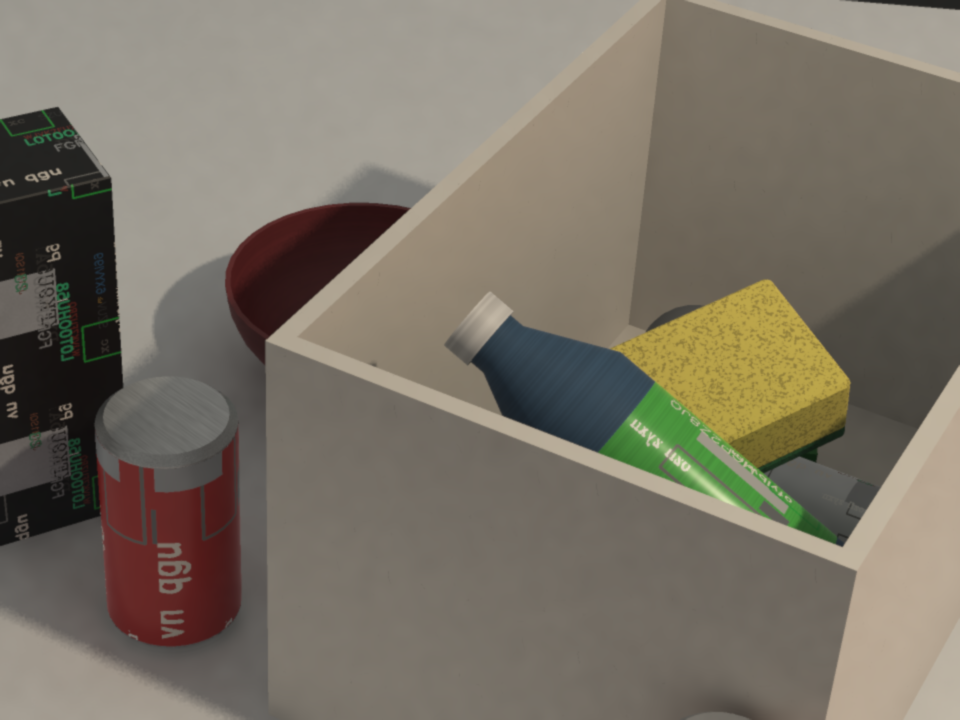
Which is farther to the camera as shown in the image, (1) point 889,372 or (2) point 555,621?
(1) point 889,372

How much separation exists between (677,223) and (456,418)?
399 millimetres

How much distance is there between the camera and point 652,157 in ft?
4.008

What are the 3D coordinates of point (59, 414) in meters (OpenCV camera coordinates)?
(-0.208, 0.027, 1.086)

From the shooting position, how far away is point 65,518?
112.7cm

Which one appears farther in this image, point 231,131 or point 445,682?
point 231,131

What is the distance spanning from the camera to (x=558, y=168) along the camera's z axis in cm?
110.6

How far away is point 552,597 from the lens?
0.897 m

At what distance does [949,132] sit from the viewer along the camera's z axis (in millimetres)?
1122

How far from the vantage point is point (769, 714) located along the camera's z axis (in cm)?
87.0

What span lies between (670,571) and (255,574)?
1.041ft

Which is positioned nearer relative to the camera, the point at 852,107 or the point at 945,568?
the point at 945,568

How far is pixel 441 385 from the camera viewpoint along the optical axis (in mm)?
1064

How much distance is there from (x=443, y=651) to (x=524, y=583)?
0.068 metres

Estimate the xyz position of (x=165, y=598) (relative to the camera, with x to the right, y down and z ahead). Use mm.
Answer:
(-149, 113, 1040)

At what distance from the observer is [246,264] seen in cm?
124.7

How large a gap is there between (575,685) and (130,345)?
440mm
